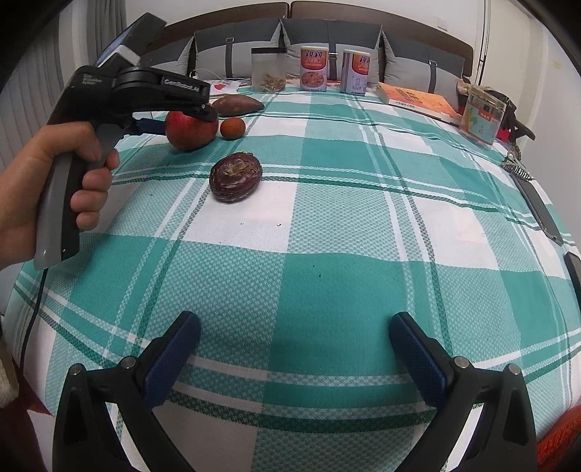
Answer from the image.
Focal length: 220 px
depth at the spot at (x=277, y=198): 7 in
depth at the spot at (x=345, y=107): 13 in
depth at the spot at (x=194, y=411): 3 in
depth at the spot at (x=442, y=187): 8 in
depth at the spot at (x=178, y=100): 5 in
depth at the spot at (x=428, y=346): 3 in
